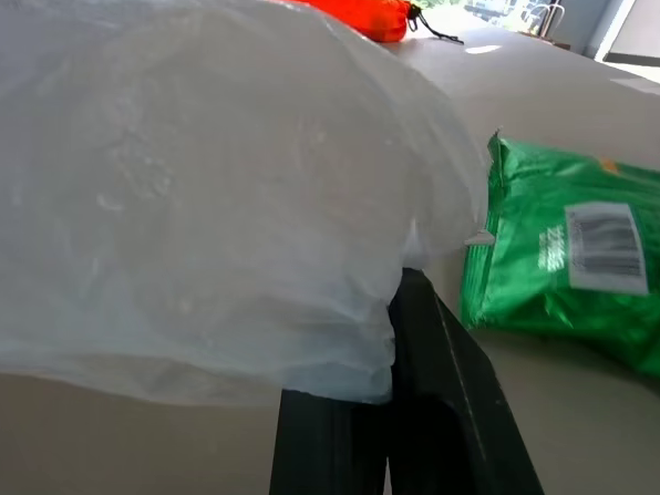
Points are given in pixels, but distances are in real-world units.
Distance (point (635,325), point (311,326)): 13 centimeters
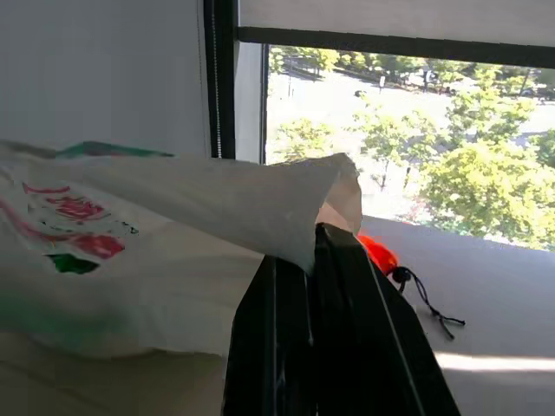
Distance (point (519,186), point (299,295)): 114 centimeters
